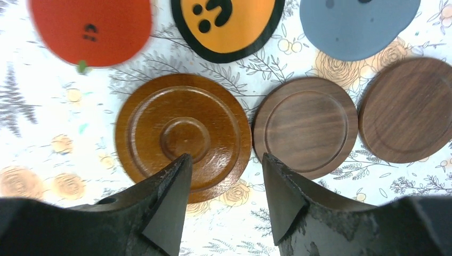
### How far is the dark wooden coaster @ <405, 112> laterally from where the fingertips are?
Right by 0.150 m.

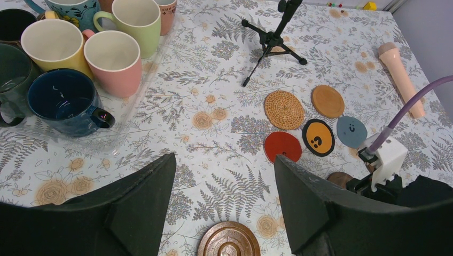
### How far is the ringed mid-brown coaster @ <228, 239> laterally from where the fingertips are?
Right by 0.004 m.

